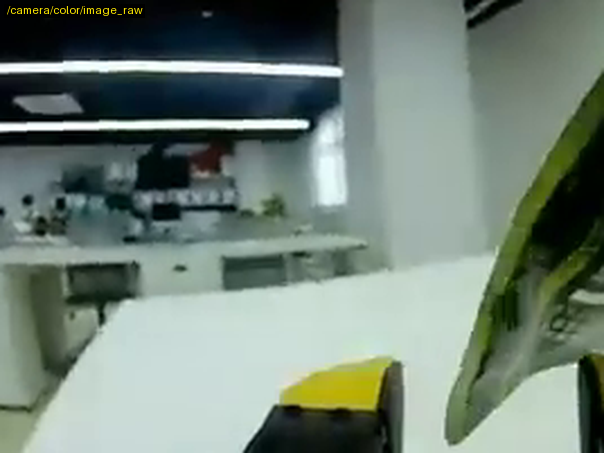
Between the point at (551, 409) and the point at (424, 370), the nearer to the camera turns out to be the point at (551, 409).
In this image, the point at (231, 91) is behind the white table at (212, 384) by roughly 4.86 m.
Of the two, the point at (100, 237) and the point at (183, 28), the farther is the point at (100, 237).
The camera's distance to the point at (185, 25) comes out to 3.87 m.
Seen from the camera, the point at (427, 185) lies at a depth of 2.86 m.
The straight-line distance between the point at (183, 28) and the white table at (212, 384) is 4.03 m.
